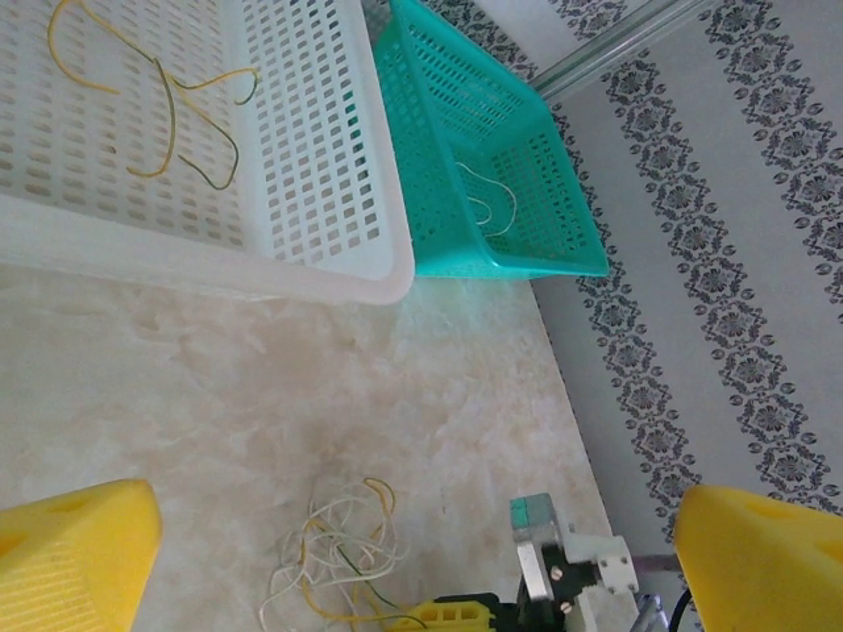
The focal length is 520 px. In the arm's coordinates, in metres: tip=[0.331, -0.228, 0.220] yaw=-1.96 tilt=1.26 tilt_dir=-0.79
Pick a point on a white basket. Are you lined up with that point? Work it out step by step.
White basket: pixel (308, 224)
Spot straight below the gripper: (15, 595)
Error right in the picture ≈ 0.065 m
Error up in the picture ≈ 0.217 m
Picture right, in the arm's axes = (cos(yaw), sin(yaw)) = (cos(-1.96), sin(-1.96)) = (-0.379, -0.925)
Picture up, in the arm's axes = (-sin(yaw), cos(yaw)) = (0.925, -0.379)
Move = error right × picture right + error up × picture up = 0.065 × (-0.379, -0.925) + 0.217 × (0.925, -0.379) = (0.176, -0.142) m
Target = tip + move = (0.331, -0.228) + (0.176, -0.142) = (0.507, -0.370) m
Length of the move = √(0.176² + (-0.142)²) = 0.226 m
Lined up (within 0.02 m)? 0.226 ≥ 0.02, so no
